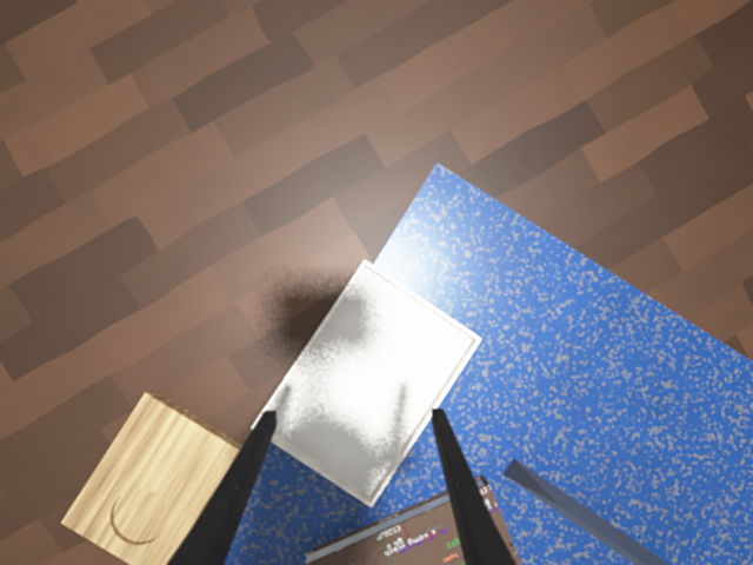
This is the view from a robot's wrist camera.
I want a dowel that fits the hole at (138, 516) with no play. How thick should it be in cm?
3

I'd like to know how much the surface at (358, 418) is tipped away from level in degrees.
0

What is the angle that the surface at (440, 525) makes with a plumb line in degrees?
90

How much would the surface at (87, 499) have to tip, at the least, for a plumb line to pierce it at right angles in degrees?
0

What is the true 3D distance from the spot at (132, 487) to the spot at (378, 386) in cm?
16

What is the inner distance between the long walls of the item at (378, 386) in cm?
8

